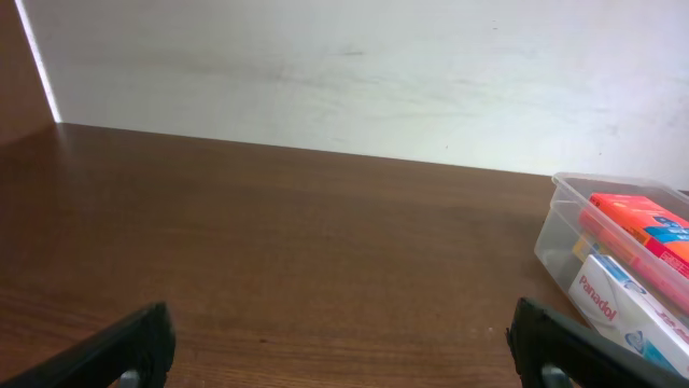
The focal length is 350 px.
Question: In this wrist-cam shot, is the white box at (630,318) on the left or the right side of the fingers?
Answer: right

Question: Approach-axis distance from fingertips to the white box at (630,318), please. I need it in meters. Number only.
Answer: 0.146

